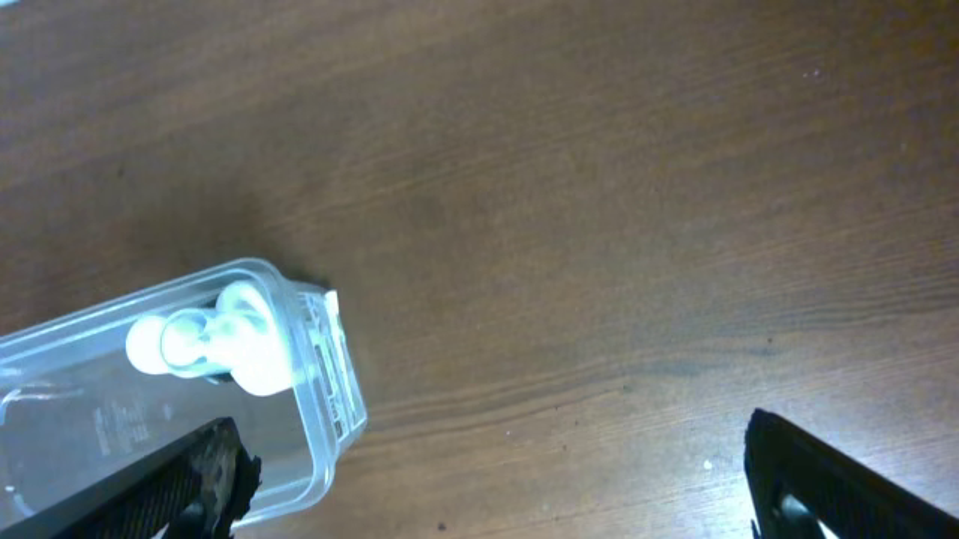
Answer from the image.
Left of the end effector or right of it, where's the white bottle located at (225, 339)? left
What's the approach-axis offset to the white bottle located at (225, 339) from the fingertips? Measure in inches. 5.4
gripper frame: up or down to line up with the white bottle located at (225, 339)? down
